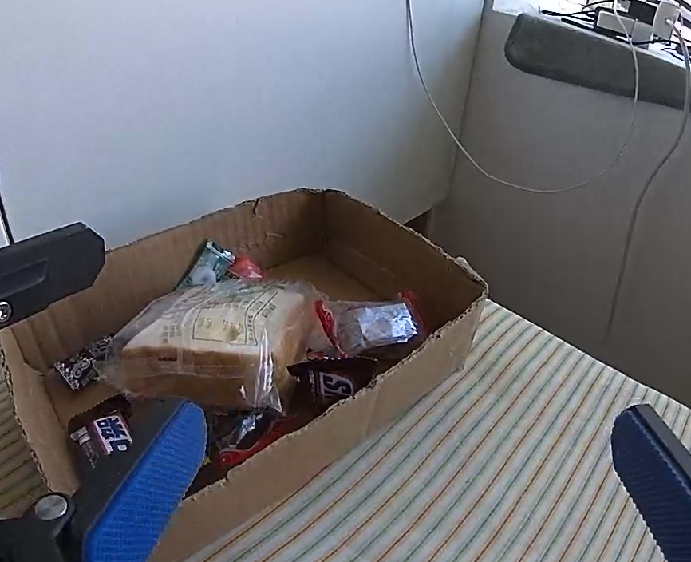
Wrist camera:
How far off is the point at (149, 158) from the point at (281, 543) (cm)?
Looks like 28.6 cm.
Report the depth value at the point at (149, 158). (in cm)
Its depth is about 35.2 cm.
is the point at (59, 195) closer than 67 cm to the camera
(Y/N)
Y
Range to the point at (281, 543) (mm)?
I'd estimate 211 mm.
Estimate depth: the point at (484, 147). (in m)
I'd estimate 0.675 m.
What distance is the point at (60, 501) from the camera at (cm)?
The camera is 7.1 cm from the point at (60, 501).
